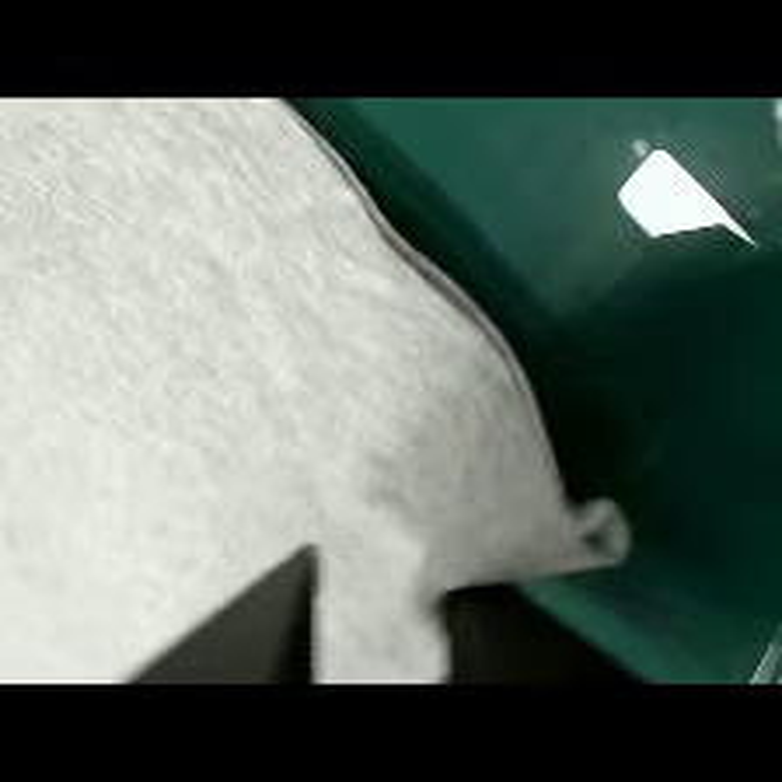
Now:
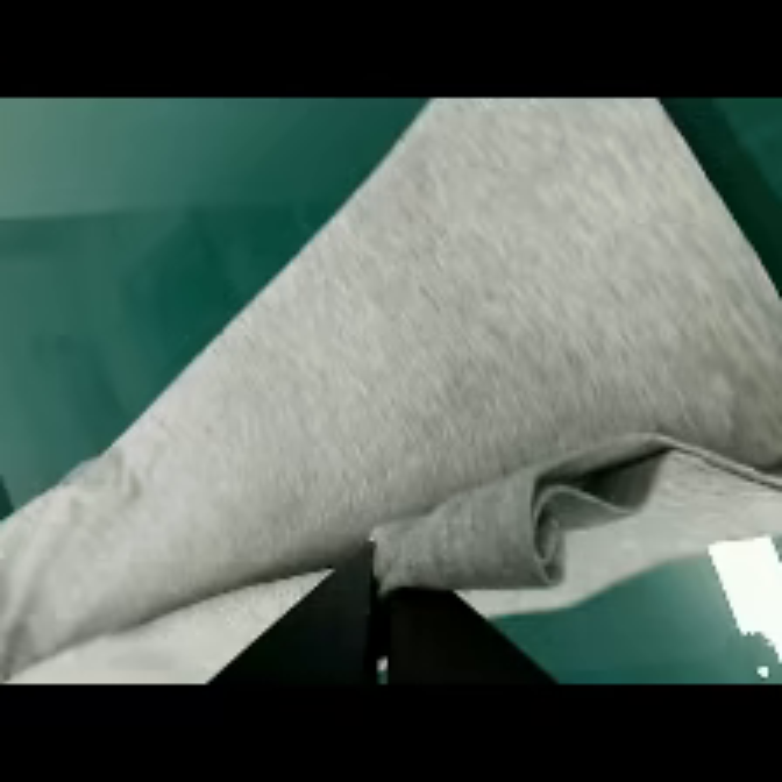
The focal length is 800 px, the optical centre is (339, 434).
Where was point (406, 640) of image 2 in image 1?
on the gripper
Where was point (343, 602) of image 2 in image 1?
on the gripper
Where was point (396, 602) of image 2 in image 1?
on the gripper
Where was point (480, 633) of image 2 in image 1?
on the gripper
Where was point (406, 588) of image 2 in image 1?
on the gripper
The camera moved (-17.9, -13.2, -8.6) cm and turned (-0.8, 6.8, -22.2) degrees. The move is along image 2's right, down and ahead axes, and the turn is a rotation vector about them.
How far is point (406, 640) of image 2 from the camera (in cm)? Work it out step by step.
Match in image 1: it moves with the camera, so can't triangulate
Depth by eye ≈ 14.2 cm
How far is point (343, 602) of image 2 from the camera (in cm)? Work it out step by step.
Match in image 1: it moves with the camera, so can't triangulate
Depth by eye ≈ 15.7 cm
